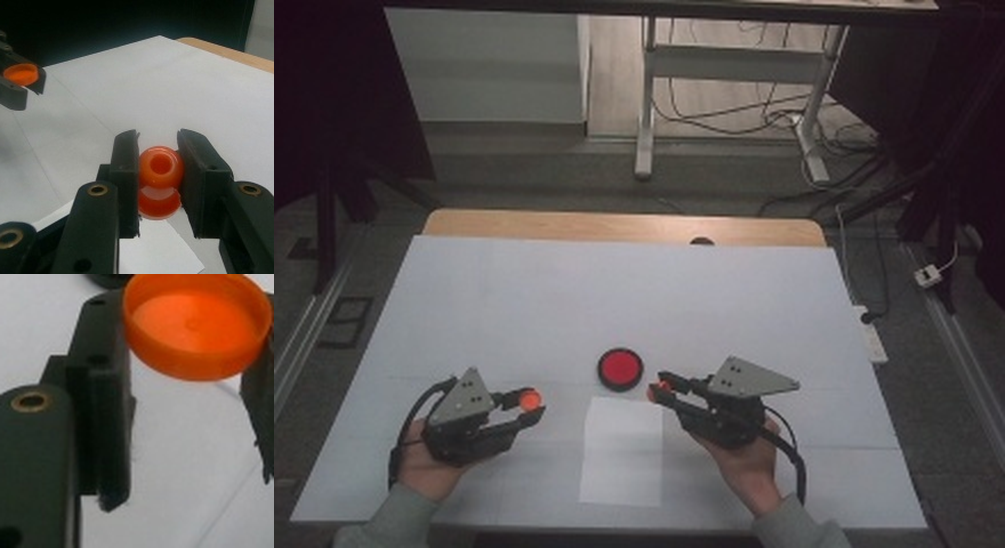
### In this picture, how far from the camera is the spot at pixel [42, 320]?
9.0 inches

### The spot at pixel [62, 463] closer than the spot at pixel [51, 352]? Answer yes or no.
yes

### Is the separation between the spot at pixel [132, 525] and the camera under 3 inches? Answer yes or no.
no

